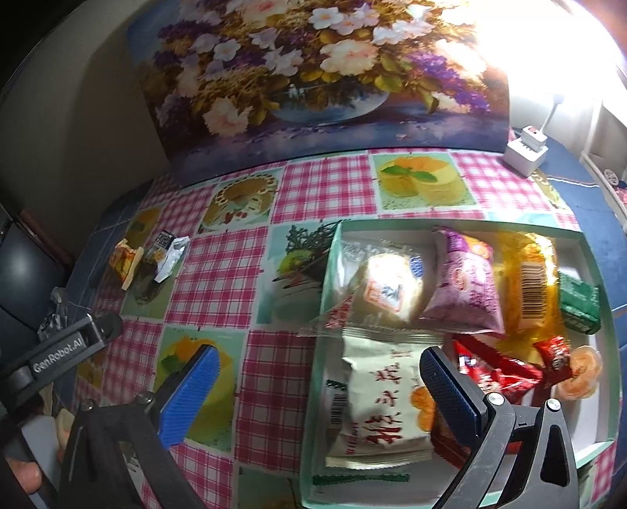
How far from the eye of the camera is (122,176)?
19.17 inches

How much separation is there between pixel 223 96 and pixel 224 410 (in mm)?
410

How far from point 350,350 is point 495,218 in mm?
220

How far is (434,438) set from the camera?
0.362 ft

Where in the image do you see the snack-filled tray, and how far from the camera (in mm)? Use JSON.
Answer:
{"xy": [331, 275], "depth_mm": 191}

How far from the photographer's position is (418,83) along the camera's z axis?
0.227 metres

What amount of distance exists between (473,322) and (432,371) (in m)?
0.065

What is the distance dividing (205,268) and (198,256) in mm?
28

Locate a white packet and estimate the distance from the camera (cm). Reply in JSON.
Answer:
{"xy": [378, 399], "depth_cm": 11.9}

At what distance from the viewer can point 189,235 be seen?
12.18 inches

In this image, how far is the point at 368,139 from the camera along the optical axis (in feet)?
0.999

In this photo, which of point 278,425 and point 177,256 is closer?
point 278,425

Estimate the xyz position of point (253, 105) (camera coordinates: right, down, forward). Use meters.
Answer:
(-0.095, -0.254, 0.283)

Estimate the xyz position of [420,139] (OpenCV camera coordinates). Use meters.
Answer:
(0.150, -0.200, 0.288)

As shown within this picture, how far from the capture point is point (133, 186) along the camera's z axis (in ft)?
1.705

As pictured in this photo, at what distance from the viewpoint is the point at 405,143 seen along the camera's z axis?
0.298 meters

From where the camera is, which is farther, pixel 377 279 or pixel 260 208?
pixel 260 208

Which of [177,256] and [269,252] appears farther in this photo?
[177,256]

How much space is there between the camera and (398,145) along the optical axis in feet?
0.994
